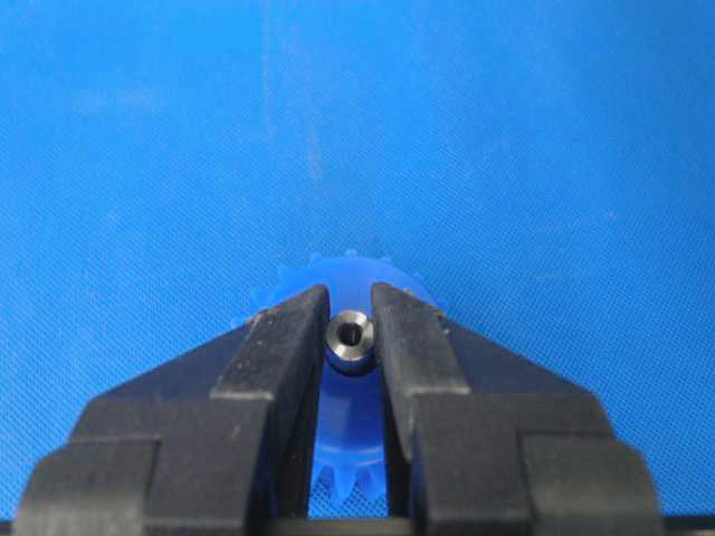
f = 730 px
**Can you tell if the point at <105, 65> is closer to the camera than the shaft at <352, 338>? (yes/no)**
No.

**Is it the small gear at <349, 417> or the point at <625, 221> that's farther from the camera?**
The point at <625, 221>.

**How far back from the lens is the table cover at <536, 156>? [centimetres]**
Roughly 25.0 centimetres.

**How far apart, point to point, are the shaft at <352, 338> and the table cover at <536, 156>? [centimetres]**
Roughly 12.4 centimetres.

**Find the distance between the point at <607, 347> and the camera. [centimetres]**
Roughly 22.5 centimetres.

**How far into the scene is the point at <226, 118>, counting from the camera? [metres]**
Roughly 0.244 metres.

